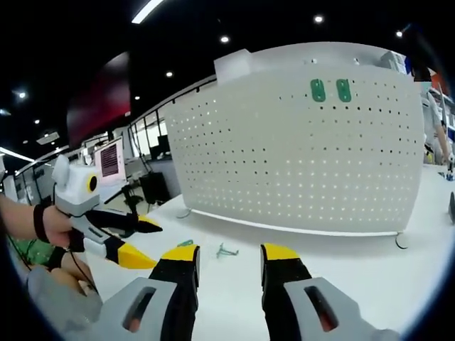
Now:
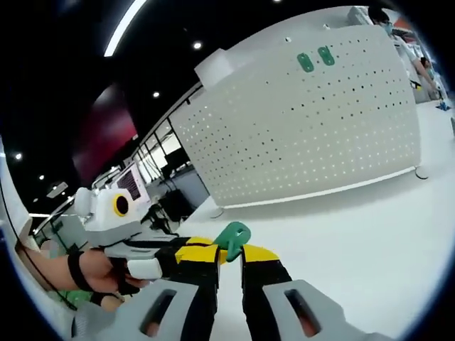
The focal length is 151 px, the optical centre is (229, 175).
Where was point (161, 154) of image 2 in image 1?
[156, 133]
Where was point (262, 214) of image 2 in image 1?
[230, 231]
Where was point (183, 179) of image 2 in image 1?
[168, 164]
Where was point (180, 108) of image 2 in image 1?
[188, 94]
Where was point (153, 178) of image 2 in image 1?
[141, 154]
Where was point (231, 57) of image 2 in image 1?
[253, 60]
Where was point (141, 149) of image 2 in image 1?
[139, 122]
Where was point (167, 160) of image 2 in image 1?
[159, 141]
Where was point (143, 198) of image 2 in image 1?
[119, 175]
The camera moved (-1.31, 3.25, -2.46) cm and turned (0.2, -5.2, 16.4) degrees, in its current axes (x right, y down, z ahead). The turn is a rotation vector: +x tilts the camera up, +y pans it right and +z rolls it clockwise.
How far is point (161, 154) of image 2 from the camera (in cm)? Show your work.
Match in image 1: (156, 133)
Lens distortion: too large to triangulate
Depth ≈ 510.0 cm
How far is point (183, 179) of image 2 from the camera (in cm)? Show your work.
Match in image 1: (168, 164)
Lens distortion: small
With the camera's turn undone = (168, 164) rotated by (-0.2, 5.2, -16.4) degrees = (183, 180)
Shift in y = 180 − 179 = 1 px, too small to triangulate
Depth ≈ 242.9 cm
